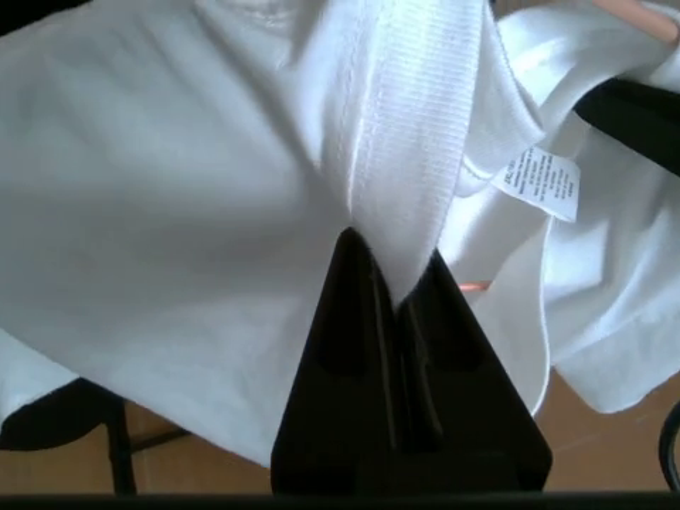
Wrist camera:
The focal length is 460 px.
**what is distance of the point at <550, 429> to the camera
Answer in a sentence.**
The point at <550, 429> has a depth from the camera of 1.128 meters.

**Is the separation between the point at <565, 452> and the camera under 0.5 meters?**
No

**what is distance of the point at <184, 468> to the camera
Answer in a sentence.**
The distance from the camera to the point at <184, 468> comes out to 1.110 meters.

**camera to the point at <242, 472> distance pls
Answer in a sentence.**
The point at <242, 472> appears at a camera distance of 1.099 meters.

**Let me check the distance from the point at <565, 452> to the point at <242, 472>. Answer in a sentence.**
The segment joining the point at <565, 452> and the point at <242, 472> has a length of 0.785 meters.

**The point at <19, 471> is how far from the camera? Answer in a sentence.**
The point at <19, 471> lies at roughly 1.090 meters from the camera.

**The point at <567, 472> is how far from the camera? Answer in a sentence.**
The estimated depth of the point at <567, 472> from the camera is 1.087 meters.

